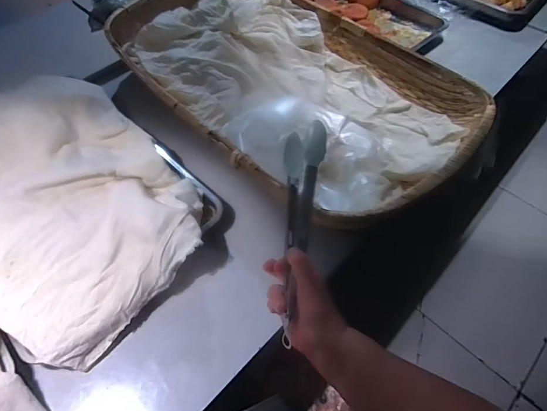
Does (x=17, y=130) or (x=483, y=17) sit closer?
(x=17, y=130)

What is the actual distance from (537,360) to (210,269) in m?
1.554

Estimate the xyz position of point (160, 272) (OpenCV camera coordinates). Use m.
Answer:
(-0.190, 0.111, 0.614)

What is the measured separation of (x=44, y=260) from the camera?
0.620 meters

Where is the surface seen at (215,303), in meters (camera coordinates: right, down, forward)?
(-0.105, 0.173, 0.662)

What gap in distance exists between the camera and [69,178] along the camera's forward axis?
0.699 m

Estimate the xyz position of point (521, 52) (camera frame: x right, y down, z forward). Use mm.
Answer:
(711, -441, 1067)

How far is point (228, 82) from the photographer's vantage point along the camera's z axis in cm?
86.8

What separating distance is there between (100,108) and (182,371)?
58.3 cm

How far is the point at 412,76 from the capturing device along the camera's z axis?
0.906m

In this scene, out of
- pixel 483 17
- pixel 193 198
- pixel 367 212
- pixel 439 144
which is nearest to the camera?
pixel 367 212

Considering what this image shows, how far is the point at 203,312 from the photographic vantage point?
0.655 metres

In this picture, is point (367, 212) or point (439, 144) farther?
point (439, 144)

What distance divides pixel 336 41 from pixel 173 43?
447mm

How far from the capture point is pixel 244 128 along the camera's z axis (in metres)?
0.789

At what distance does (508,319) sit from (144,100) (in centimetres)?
178.6

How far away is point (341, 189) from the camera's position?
762 millimetres

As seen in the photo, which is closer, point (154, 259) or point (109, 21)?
point (154, 259)

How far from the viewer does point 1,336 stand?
0.567 metres

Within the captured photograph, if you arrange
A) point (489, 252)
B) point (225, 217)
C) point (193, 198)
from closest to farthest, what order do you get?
point (193, 198)
point (225, 217)
point (489, 252)

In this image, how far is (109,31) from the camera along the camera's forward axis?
89.5cm

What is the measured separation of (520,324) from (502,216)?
52.0 cm

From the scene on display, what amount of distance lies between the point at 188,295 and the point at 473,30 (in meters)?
1.139
